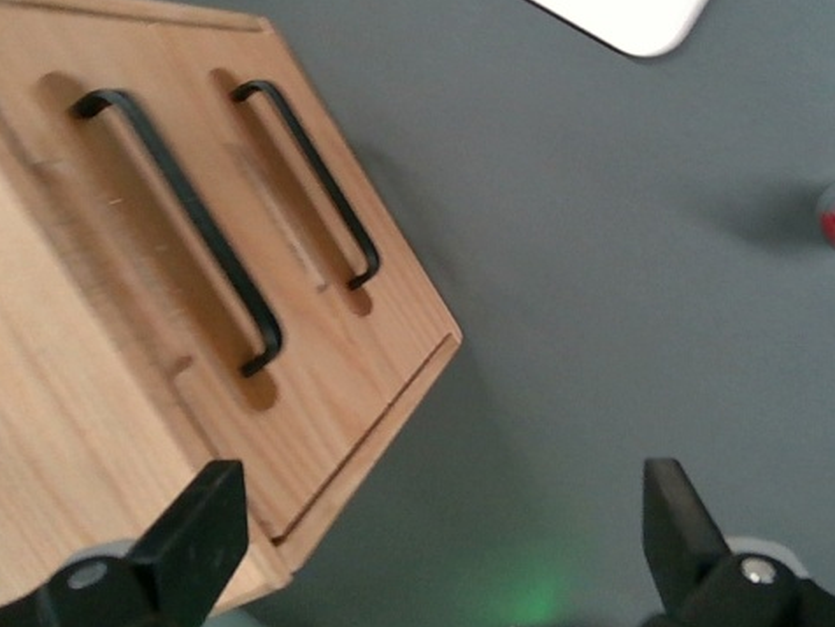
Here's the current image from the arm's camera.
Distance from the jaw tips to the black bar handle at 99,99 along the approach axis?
7.9 inches.
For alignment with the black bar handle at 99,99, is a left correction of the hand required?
Yes.
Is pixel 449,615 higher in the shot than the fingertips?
No.
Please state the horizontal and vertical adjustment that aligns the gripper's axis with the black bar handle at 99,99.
Left 7.3 inches and up 3.9 inches.
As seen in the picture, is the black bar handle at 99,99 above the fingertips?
Yes.
